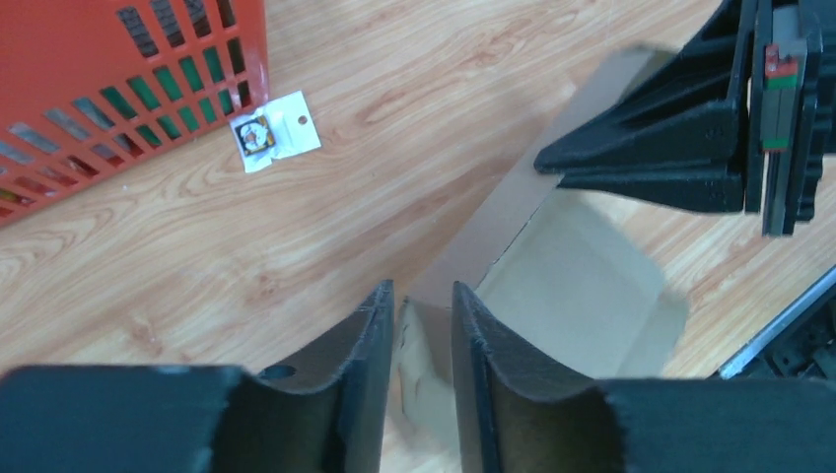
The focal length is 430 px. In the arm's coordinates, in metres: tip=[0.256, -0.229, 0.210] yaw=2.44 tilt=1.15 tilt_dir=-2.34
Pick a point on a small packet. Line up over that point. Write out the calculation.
Small packet: pixel (274, 132)
Spot straight below the gripper: (415, 295)
Gap right in the image: about -0.096 m
Gap up in the image: about 0.154 m
Image right, in the arm's axes = (cos(yaw), sin(yaw)) = (cos(2.44), sin(2.44)) = (-0.764, 0.645)
Image up, in the arm's axes = (-sin(yaw), cos(yaw)) = (-0.645, -0.764)
Move = gap right * image right + gap up * image up = -0.096 * (-0.764, 0.645) + 0.154 * (-0.645, -0.764) = (-0.026, -0.180) m
New position = tip + move = (0.256, -0.229) + (-0.026, -0.180) = (0.230, -0.409) m
Distance to move = sqrt((-0.026)^2 + (-0.180)^2) = 0.182 m
Lined up before the move (within 0.02 m)? 0.182 >= 0.02, so no
